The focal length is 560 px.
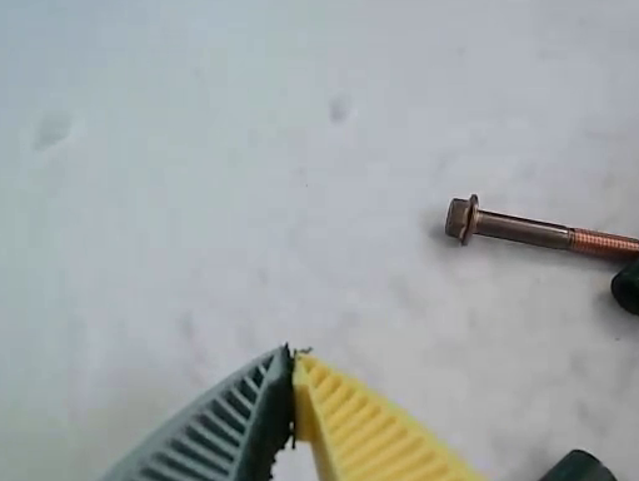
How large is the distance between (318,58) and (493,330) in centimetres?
16.7

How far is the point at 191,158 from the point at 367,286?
0.345ft

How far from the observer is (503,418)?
0.589 feet

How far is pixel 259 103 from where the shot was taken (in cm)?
27.6

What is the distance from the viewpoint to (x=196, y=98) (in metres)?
0.28

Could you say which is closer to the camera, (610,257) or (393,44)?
(610,257)

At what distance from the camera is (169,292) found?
22.1 cm

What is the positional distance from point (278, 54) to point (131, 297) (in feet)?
0.49

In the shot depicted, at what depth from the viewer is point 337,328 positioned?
20.5 centimetres

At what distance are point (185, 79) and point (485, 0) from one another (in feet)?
0.53

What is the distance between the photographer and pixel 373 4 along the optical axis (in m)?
0.31

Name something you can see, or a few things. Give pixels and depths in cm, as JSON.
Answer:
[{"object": "white counter", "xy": [178, 134], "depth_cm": 27.0}, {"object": "bare copper bolt", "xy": [540, 231], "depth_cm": 21.2}]

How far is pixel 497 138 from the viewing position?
247 mm

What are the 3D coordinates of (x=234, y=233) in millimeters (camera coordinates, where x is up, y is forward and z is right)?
(3, 233, -35)

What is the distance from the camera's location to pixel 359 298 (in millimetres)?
210

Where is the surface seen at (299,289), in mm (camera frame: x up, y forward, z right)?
(-19, 215, -8)

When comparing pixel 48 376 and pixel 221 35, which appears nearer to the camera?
pixel 48 376
